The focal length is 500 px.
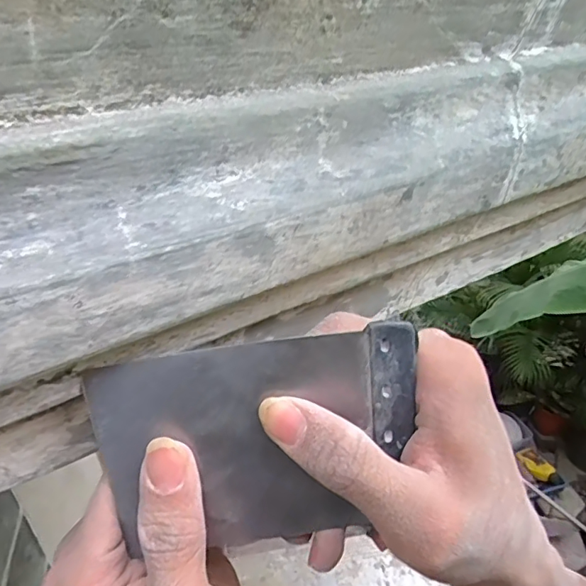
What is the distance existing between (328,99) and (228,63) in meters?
0.035

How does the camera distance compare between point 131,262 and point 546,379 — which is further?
point 546,379

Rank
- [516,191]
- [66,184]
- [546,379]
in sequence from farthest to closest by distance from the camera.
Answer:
[546,379], [516,191], [66,184]

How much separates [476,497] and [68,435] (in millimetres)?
137

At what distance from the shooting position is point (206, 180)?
148mm

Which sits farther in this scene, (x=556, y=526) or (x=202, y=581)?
(x=556, y=526)

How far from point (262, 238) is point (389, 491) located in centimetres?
8.6

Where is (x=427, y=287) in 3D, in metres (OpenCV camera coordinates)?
(0.069, -0.003, 0.256)

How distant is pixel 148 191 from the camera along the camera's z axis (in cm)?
13.9

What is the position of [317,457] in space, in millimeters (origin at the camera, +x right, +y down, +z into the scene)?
(8, 51, 154)

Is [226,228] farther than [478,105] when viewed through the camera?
No

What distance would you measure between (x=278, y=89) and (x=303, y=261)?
0.186 ft

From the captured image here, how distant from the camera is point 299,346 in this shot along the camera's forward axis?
6.34 inches

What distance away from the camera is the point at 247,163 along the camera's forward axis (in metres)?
0.154

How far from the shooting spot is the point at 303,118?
15.9 centimetres

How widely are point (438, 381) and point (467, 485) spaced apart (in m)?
0.033

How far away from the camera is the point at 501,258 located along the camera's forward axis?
287mm

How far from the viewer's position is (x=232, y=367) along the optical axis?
161 millimetres

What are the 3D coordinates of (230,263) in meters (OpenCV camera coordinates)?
(-0.020, -0.009, 0.155)

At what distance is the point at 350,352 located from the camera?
0.163m

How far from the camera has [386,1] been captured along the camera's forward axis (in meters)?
0.168

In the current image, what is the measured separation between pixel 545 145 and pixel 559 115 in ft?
0.065

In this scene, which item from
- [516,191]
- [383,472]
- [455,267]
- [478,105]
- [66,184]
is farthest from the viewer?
[455,267]
